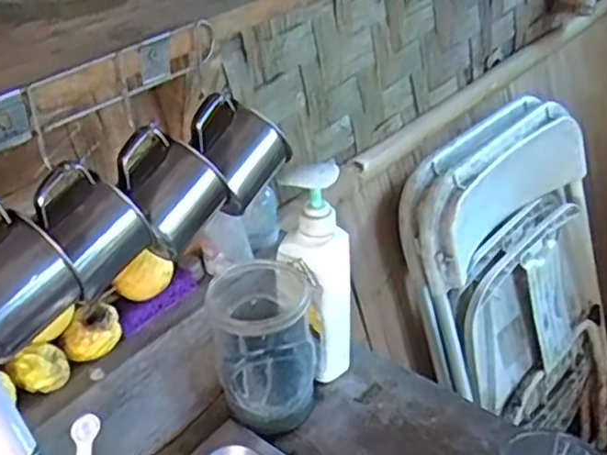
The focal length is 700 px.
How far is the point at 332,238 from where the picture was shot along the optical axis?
0.670m

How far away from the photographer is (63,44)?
0.440 m

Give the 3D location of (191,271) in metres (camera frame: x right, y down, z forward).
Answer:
(-0.119, 0.046, 0.732)

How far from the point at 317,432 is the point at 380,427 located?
0.063 m

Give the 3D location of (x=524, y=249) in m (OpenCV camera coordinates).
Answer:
(0.337, 0.034, 1.080)

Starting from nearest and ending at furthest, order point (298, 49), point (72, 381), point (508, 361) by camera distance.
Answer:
point (72, 381) → point (298, 49) → point (508, 361)

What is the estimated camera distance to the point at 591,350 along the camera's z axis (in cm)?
131.8

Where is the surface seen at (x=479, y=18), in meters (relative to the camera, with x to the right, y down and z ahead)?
(0.291, -0.345, 1.168)

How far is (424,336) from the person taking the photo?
3.434 feet

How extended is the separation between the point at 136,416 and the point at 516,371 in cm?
69.7

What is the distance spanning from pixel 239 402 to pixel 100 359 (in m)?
0.142

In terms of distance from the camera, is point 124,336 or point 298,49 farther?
point 298,49

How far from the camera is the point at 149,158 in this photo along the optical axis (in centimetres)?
47.6

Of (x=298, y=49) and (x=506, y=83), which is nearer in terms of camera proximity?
(x=298, y=49)

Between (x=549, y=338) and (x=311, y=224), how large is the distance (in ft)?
2.179

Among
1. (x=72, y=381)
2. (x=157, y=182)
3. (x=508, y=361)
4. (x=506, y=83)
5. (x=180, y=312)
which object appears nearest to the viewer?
(x=157, y=182)

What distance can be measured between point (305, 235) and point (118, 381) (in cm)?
22.2

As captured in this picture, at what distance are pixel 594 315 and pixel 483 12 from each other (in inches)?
23.84

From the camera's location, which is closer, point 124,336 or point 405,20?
point 124,336

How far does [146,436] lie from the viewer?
669 millimetres

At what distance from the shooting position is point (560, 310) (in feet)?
3.861

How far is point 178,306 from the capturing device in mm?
699

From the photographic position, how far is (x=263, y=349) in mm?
644
